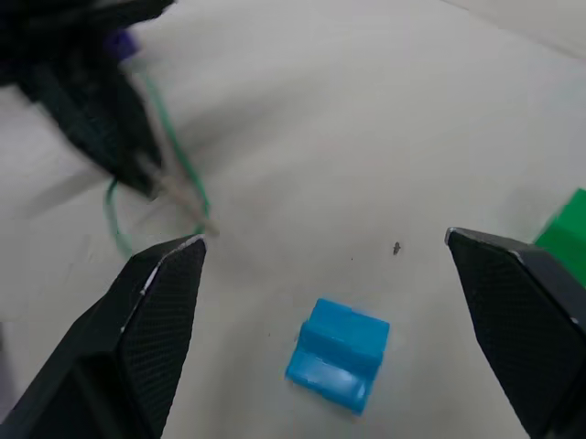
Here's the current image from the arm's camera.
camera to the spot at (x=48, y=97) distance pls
5.3 inches
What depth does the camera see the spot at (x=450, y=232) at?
4.1 inches
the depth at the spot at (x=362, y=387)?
4.8 inches
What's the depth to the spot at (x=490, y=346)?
3.2 inches
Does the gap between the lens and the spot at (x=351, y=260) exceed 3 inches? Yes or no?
yes
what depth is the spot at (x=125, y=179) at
5.3 inches
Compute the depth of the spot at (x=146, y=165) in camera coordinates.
5.2 inches
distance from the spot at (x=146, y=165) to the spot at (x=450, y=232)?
4.2 inches
